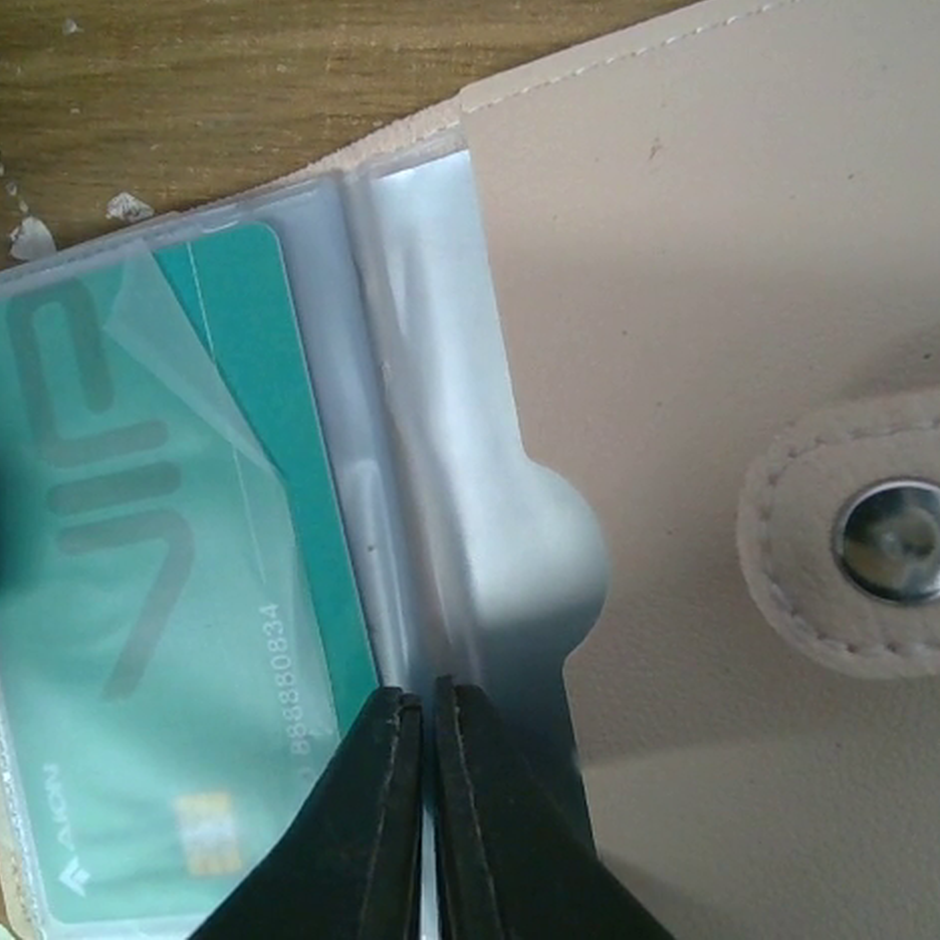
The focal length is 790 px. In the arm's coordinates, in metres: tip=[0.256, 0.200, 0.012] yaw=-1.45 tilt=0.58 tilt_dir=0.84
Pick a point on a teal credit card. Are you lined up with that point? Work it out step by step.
Teal credit card: pixel (163, 587)
Going straight down, the gripper lands at: (430, 731)
Error right in the picture ~ -0.034 m
Error up in the picture ~ 0.016 m
Picture right, in the arm's axes = (cos(yaw), sin(yaw)) = (cos(-1.45), sin(-1.45)) = (0.121, -0.993)
Picture up, in the arm's axes = (-sin(yaw), cos(yaw)) = (0.993, 0.121)
Move = error right * picture right + error up * picture up = -0.034 * (0.121, -0.993) + 0.016 * (0.993, 0.121) = (0.012, 0.036) m
New position = tip + move = (0.256, 0.200) + (0.012, 0.036) = (0.268, 0.236) m
Distance to move = sqrt(0.012**2 + 0.036**2) = 0.038 m
Lined up (within 0.02 m)? 0.038 >= 0.02, so no
